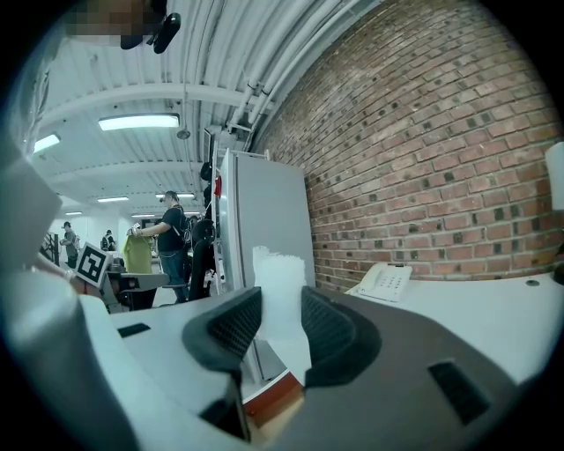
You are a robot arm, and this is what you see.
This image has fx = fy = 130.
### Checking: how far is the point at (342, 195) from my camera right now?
roughly 74.5 centimetres

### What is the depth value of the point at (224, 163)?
roughly 73.2 centimetres

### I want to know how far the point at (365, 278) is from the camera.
roughly 45.2 centimetres

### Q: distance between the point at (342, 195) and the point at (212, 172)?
roughly 110.4 centimetres

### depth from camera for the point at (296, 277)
roughly 10.8 centimetres

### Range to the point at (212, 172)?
roughly 110.3 centimetres

